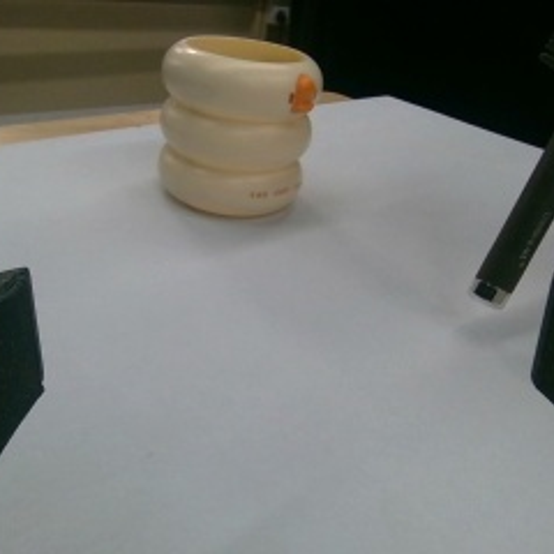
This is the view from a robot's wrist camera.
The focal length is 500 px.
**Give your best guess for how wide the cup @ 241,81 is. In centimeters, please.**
9.7cm or so.

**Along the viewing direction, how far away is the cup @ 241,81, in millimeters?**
I'd estimate 284mm.

